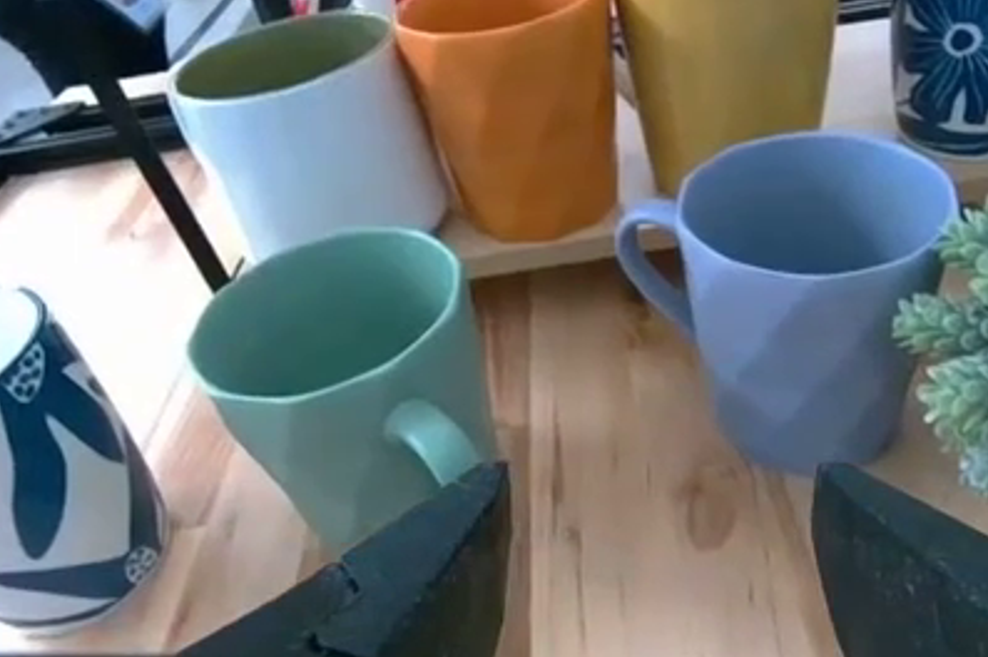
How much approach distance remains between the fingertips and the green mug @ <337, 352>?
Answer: 18.7 cm.
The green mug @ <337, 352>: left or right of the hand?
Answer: Left.
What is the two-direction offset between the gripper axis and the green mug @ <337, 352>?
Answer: 10.9 cm left / 4.4 cm down.
